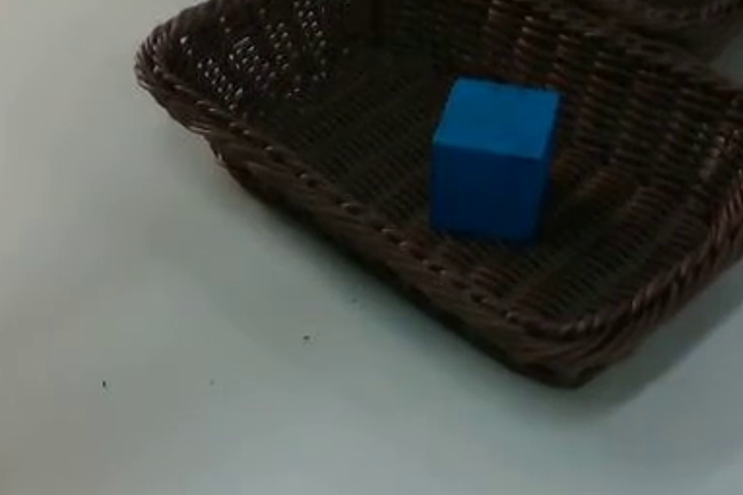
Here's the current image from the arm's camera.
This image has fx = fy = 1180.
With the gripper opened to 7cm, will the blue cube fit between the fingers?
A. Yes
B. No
A
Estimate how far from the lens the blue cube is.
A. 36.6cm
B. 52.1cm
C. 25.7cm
B
